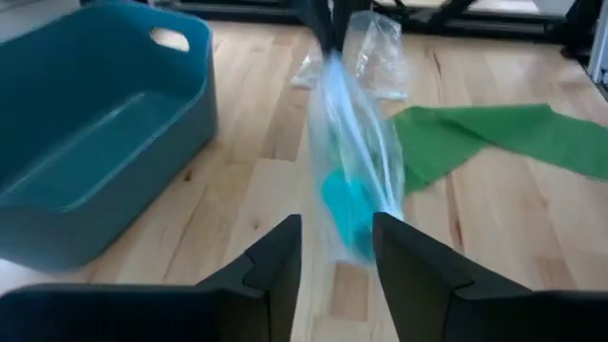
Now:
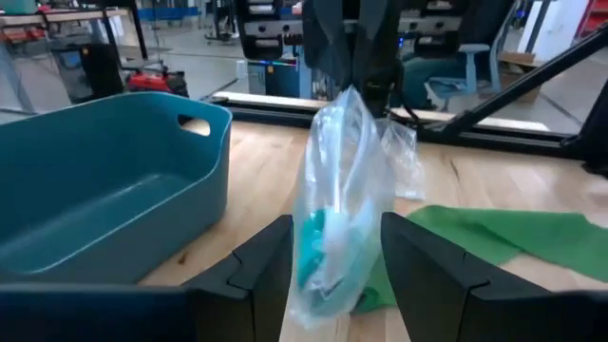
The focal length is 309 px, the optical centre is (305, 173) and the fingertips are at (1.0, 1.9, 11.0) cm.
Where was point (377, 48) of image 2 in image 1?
out of view
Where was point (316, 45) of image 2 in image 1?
out of view
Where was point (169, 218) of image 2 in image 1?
[170, 145]
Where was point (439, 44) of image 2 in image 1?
out of view
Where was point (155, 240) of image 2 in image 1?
[161, 166]
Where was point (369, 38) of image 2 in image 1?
out of view
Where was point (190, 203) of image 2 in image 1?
[186, 128]
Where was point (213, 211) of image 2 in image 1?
[206, 130]
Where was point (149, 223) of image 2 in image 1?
[153, 153]
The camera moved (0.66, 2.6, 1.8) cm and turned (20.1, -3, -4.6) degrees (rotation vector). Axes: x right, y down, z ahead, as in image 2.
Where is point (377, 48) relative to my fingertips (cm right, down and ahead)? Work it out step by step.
Match in image 1: out of view, so can't triangulate
Estimated depth ≈ 22.8 cm
Right of the camera = (x − centre x) × depth ÷ focal length = (377 − 305) × 22.8 ÷ 309 = 5.3 cm
Down from the camera = (y − centre y) × depth ÷ focal length = (48 − 173) × 22.8 ÷ 309 = -9.2 cm
From the fingertips = (right, down, depth) − fingertips = (5.3, -9.2, 22.8) − (1.0, 1.9, 11.0) = (4.3, -11.1, 11.8) cm
Between the fingers? no
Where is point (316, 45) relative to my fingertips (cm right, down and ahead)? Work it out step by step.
Match in image 1: out of view, so can't triangulate
Estimated depth ≈ 24.1 cm
Right of the camera = (x − centre x) × depth ÷ focal length = (316 − 305) × 24.1 ÷ 309 = 0.9 cm
Down from the camera = (y − centre y) × depth ÷ focal length = (45 − 173) × 24.1 ÷ 309 = -10.0 cm
From the fingertips = (right, down, depth) − fingertips = (0.9, -10.0, 24.1) − (1.0, 1.9, 11.0) = (-0.1, -11.9, 13.1) cm
Between the fingers? no
